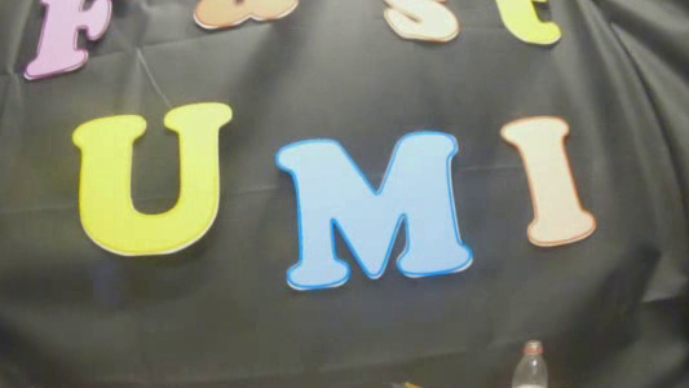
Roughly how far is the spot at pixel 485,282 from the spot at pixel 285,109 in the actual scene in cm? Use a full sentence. From the spot at pixel 485,282 to the spot at pixel 285,109 it is 57.6 cm.
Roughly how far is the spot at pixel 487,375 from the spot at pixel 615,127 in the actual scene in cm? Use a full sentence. From the spot at pixel 487,375 to the spot at pixel 615,127 it is 76.5 cm.
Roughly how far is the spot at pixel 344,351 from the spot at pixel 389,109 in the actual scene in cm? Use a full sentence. From the spot at pixel 344,351 to the spot at pixel 389,109 it is 56.4 cm.
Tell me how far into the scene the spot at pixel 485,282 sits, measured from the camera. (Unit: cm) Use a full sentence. The spot at pixel 485,282 lies at roughly 79.2 cm from the camera.
